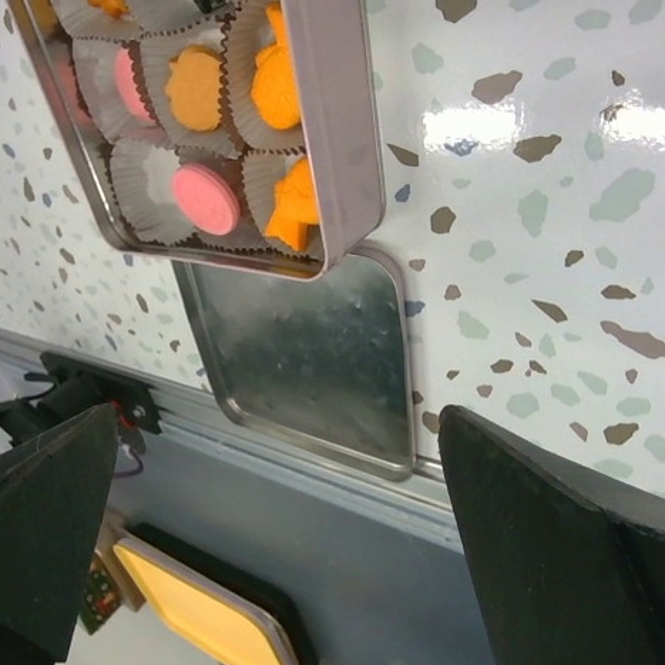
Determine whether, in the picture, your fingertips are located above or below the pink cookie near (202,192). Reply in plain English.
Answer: The fingertips appear below the pink cookie near (202,192) in the picture.
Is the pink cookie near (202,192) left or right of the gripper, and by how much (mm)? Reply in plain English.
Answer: Measured sideways from the fingers, the position of the pink cookie near (202,192) is 42 millimetres left.
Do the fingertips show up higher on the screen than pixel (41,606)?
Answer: Yes.
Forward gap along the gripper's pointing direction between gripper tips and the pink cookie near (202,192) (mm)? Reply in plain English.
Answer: Along the gripper's pointing direction, the pink cookie near (202,192) lies ahead of the fingertips by 181 millimetres.
